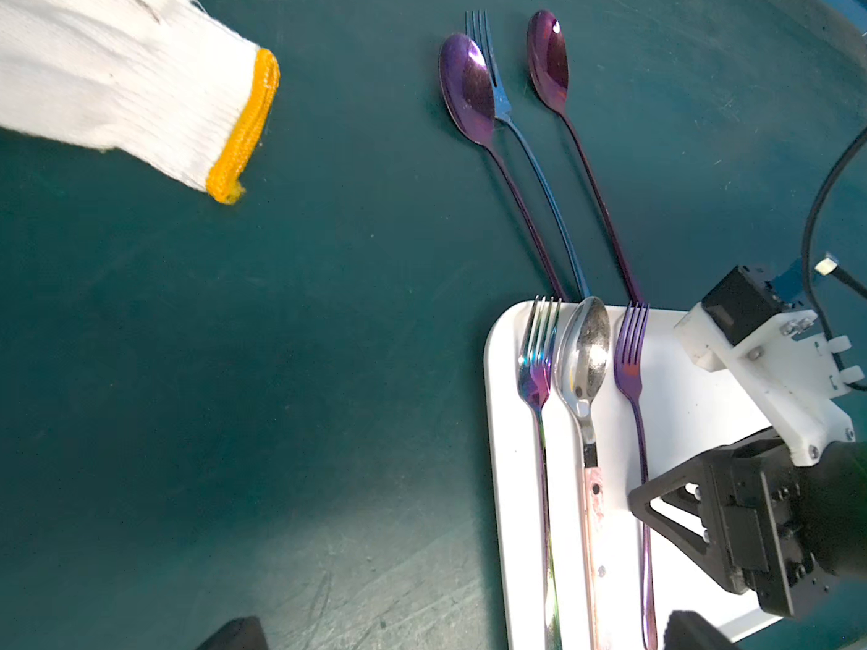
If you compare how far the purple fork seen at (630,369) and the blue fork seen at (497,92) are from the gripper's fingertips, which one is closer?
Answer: purple fork
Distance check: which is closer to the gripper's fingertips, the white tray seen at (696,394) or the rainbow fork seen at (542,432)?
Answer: rainbow fork
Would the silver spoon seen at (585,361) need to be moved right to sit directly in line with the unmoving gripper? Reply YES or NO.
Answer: NO.
